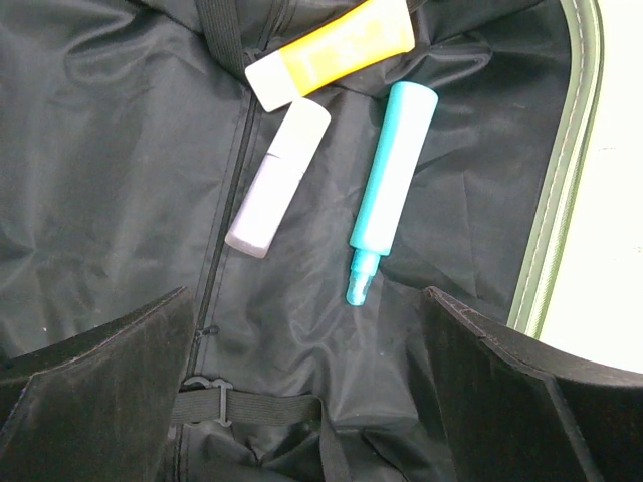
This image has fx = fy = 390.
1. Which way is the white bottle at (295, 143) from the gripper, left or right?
Left, judging by the image.
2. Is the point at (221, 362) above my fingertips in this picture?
No.
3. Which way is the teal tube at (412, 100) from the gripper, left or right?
Right, judging by the image.
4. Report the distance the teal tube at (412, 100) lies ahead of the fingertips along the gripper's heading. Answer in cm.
The teal tube at (412, 100): 19.2 cm.
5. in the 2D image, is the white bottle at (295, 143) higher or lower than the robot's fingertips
The white bottle at (295, 143) is higher in the 2D image.
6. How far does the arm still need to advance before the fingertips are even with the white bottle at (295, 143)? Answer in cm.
Approximately 15.3 cm.
